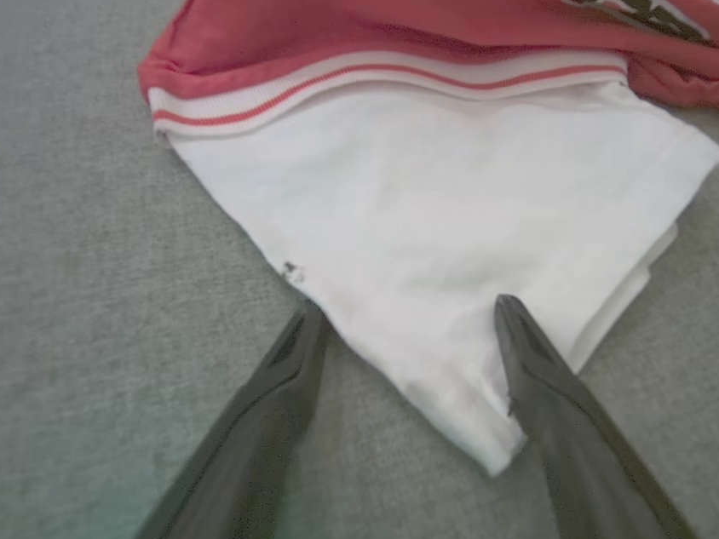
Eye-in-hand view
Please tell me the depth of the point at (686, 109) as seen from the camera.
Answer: 0.149 m
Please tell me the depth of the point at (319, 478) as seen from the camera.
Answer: 0.082 m
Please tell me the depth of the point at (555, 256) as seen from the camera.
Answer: 0.105 m
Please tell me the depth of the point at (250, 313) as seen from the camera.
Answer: 0.100 m
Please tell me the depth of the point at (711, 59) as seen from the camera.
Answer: 0.133 m
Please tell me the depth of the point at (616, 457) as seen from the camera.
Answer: 0.059 m
